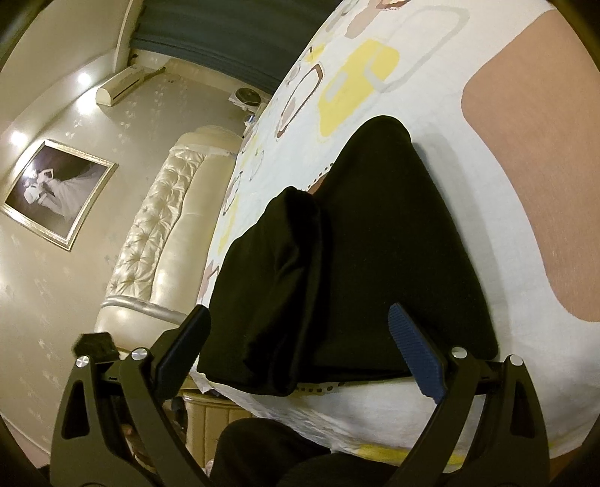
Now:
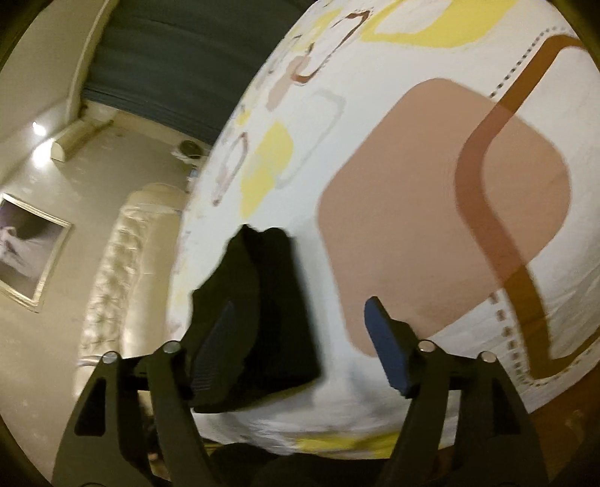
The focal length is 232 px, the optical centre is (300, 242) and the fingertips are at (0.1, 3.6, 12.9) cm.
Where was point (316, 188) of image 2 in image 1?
[452, 84]
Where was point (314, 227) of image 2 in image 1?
[457, 124]
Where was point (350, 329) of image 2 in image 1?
[554, 276]
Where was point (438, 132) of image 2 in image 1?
out of view
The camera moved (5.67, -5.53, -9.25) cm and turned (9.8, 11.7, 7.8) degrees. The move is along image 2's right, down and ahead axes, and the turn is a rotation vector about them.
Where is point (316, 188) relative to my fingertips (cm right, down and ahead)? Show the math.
Match in image 1: (452, 84)
Lens distortion: too large to triangulate
Estimated depth ≈ 24.8 cm
Right of the camera ≈ 1.8 cm
Down from the camera ≈ -5.9 cm
From the fingertips = (right, down, depth) - fingertips = (1.8, -5.9, 24.8) - (0.1, 3.6, 12.9) = (1.7, -9.5, 11.9) cm
Between the fingers? no
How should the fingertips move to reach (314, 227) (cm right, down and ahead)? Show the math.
Match in image 1: (457, 124)
Lens distortion: too large to triangulate
Estimated depth ≈ 23.4 cm
Right of the camera = (x - centre x) × depth / focal length = (314 - 300) × 23.4 / 232 = 1.4 cm
Down from the camera = (y - centre y) × depth / focal length = (227 - 242) × 23.4 / 232 = -1.5 cm
From the fingertips = (right, down, depth) - fingertips = (1.4, -1.5, 23.4) - (0.1, 3.6, 12.9) = (1.3, -5.1, 10.5) cm
Between the fingers? no
